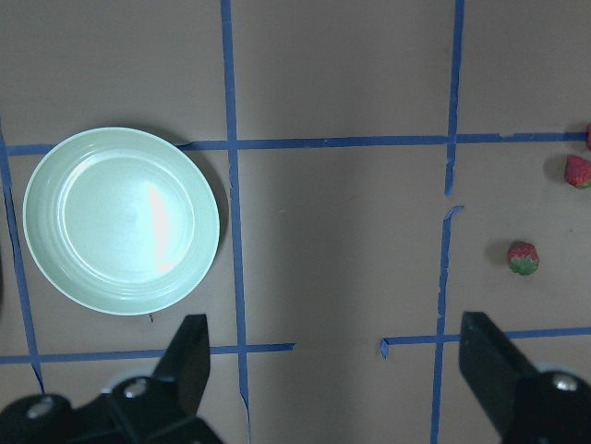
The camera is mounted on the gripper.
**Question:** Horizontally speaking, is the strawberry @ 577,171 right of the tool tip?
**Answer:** Yes

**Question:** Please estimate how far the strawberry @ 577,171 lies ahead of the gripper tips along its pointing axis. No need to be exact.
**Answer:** Approx. 13 inches

